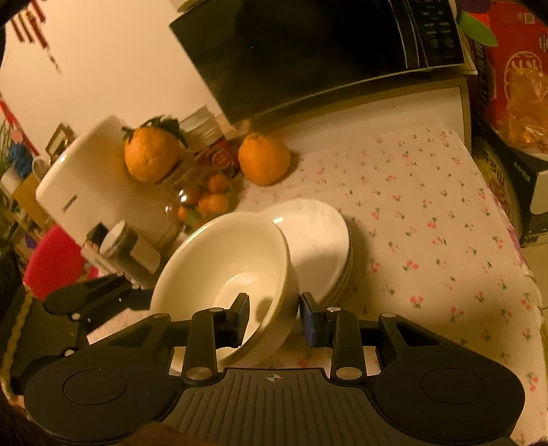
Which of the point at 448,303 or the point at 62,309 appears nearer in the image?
the point at 62,309

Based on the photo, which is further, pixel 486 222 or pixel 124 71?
pixel 124 71

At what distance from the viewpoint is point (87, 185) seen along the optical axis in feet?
1.152

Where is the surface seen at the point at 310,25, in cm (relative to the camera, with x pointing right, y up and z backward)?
(5.2, 30.8, -27.6)

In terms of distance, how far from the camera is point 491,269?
0.621ft

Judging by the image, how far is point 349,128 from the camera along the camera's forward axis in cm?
44.1

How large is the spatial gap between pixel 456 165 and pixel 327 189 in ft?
0.680

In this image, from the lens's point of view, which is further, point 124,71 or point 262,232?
point 124,71

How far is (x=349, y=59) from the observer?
1.009 ft

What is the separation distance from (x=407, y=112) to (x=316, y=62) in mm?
198

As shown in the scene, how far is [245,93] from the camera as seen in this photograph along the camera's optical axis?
0.386 metres

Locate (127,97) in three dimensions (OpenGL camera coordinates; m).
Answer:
(-0.471, 0.447, -0.632)

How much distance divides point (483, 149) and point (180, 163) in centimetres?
74.6

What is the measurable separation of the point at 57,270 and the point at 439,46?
3.655 feet

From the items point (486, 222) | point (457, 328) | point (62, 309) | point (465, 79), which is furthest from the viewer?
point (465, 79)

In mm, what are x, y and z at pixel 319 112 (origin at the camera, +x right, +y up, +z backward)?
(83, 235, -435)

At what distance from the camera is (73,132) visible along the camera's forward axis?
0.807 meters

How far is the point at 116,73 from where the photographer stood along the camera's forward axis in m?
0.564

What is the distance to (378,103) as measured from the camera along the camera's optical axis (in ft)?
1.289

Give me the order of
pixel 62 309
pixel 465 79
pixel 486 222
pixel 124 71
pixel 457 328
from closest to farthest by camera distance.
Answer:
pixel 62 309 → pixel 457 328 → pixel 486 222 → pixel 465 79 → pixel 124 71

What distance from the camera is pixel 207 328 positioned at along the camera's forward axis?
8.1 centimetres

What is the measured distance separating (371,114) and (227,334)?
1.500 feet

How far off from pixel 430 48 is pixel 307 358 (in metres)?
0.456
